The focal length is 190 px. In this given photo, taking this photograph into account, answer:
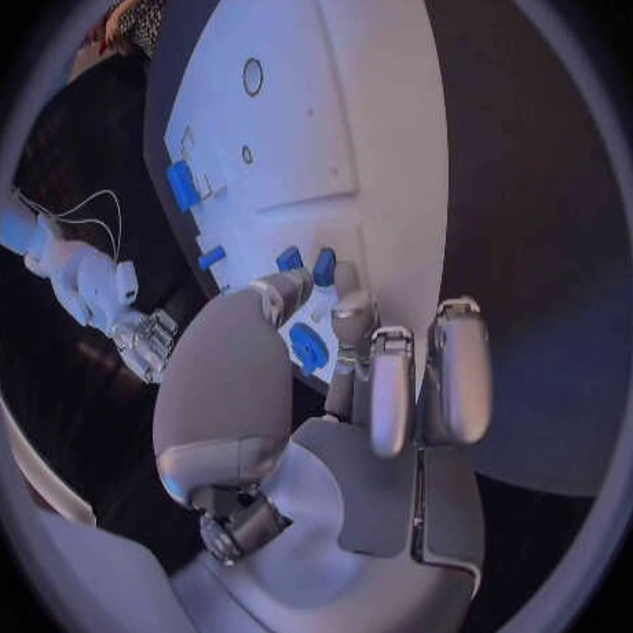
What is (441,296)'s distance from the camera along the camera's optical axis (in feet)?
0.357

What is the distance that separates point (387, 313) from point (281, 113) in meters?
0.140

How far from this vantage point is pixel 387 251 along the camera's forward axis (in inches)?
4.54

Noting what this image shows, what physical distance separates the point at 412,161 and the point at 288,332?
224 millimetres

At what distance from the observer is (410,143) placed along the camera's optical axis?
7.3 centimetres

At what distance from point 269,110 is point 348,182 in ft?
0.238

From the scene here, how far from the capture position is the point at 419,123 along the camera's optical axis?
0.065 m

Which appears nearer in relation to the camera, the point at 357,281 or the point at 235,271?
the point at 357,281

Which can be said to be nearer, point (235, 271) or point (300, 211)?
point (300, 211)

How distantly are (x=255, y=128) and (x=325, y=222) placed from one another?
0.271ft

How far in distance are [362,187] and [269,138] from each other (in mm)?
75

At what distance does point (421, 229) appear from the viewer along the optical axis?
9.5 centimetres

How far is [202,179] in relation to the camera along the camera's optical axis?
166mm

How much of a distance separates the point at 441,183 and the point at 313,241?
9.7 cm

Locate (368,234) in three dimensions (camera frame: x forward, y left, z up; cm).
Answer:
(11.7, -3.4, 4.4)

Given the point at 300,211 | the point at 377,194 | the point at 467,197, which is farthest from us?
the point at 300,211

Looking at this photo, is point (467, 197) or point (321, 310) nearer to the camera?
point (467, 197)

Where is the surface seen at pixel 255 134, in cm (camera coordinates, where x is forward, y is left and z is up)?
(11.3, 4.8, 11.3)

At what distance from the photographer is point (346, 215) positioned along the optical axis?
11.7 cm

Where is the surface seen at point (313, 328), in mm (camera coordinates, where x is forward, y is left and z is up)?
(224, 4, -11)

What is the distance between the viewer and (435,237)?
0.302 feet

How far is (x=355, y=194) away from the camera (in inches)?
4.19

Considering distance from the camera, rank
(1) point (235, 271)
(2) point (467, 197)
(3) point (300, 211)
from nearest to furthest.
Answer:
(2) point (467, 197)
(3) point (300, 211)
(1) point (235, 271)
